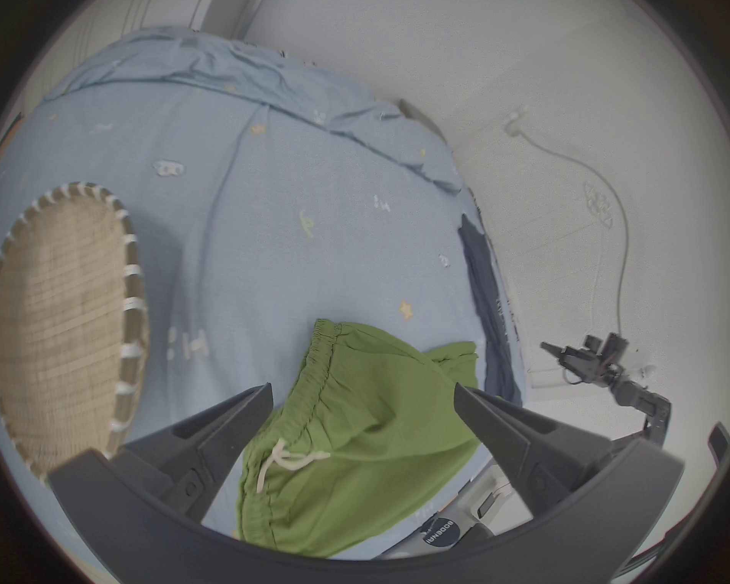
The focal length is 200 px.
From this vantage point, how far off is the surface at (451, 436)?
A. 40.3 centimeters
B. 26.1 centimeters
B
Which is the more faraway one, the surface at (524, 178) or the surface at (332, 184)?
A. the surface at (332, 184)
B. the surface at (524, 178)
B
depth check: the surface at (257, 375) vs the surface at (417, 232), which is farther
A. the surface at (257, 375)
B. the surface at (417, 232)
B
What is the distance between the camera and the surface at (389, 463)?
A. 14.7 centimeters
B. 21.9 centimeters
B
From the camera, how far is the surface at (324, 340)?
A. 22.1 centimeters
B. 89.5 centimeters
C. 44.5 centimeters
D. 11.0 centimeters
A
